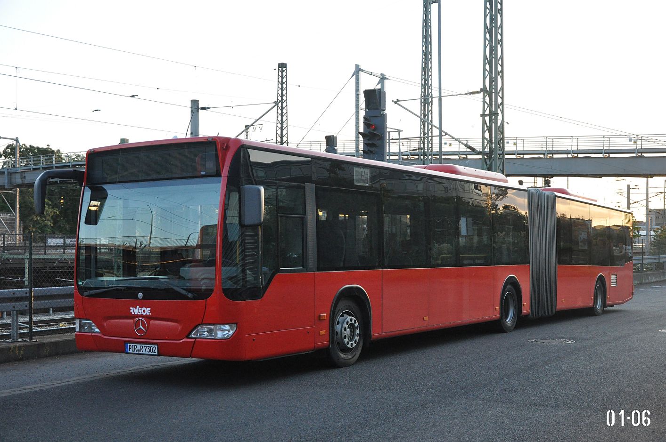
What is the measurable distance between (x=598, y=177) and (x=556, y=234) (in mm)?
45865

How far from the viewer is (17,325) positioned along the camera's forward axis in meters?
11.5

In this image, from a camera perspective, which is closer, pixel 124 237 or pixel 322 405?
pixel 322 405

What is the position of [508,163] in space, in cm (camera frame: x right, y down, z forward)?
(1370, -452, 6085)

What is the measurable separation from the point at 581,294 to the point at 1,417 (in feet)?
49.1

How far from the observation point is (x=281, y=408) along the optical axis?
25.0 ft

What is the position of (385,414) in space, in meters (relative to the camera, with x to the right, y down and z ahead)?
(0.49, 1.80, 7.25)

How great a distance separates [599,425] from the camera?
22.2 ft

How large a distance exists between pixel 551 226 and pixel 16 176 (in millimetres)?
57679

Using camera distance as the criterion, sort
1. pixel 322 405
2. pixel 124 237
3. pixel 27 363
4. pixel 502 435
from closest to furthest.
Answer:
1. pixel 502 435
2. pixel 322 405
3. pixel 124 237
4. pixel 27 363

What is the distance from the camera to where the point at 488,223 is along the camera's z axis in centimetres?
1474

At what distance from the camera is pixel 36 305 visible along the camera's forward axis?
11.8 m

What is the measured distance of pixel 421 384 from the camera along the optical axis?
901 cm

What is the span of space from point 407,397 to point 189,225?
10.1ft

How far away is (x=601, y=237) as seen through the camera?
20.4m

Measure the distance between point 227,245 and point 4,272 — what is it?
32.8 meters

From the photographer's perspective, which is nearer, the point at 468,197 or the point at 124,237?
the point at 124,237

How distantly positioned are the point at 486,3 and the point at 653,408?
20526 mm

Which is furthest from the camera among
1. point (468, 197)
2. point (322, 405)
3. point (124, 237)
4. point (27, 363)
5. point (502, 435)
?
point (468, 197)

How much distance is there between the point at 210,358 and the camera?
8.66 metres

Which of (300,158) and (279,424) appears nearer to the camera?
(279,424)

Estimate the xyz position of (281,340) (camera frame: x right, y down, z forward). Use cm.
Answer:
(-61, 143, 934)

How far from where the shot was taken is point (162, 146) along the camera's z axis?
9.27m
